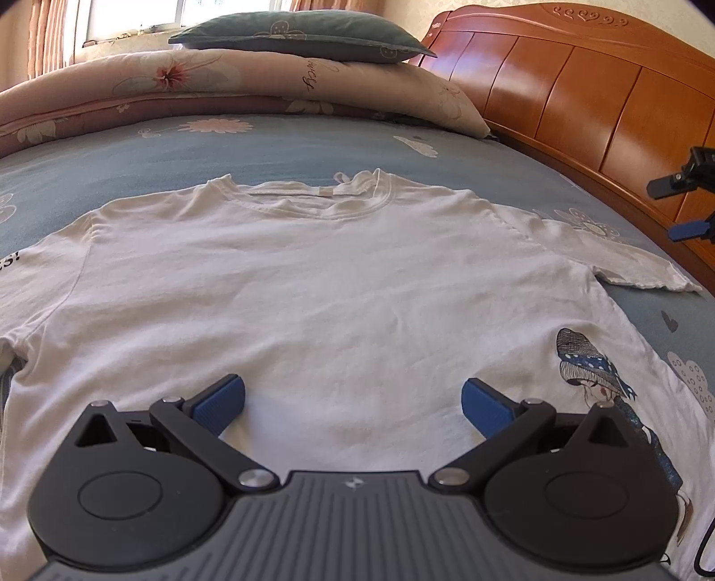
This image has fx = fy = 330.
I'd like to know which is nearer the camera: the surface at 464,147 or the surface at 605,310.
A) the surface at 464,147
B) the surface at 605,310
B
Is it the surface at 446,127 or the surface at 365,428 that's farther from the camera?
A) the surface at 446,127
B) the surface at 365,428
A
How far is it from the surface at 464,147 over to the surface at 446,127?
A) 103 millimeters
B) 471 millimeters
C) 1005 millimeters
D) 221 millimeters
D
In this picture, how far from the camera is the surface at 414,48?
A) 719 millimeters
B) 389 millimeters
A
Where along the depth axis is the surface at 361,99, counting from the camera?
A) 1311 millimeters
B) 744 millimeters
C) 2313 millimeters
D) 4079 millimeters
B
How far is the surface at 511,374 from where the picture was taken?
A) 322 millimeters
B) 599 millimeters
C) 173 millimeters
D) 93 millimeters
C
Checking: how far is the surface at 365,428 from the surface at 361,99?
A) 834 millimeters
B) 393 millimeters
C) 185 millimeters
A
